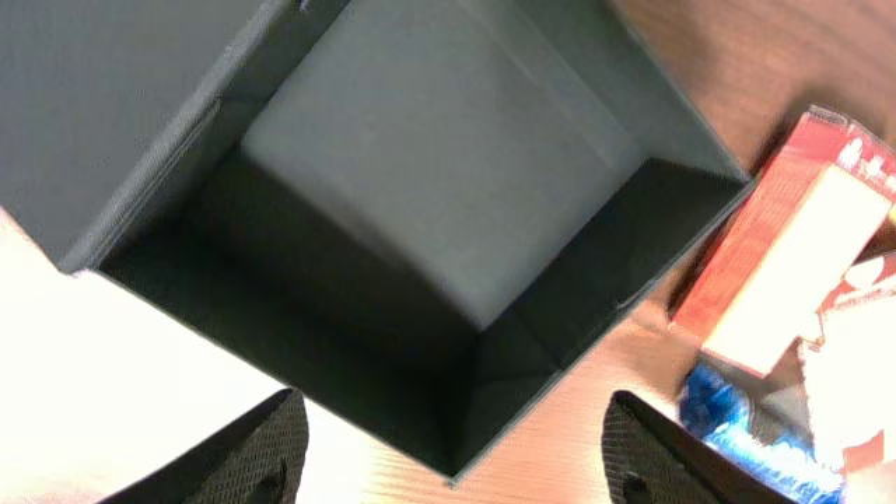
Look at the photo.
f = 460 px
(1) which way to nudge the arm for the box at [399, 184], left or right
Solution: left
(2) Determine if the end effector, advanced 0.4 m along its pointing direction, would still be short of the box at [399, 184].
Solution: nope
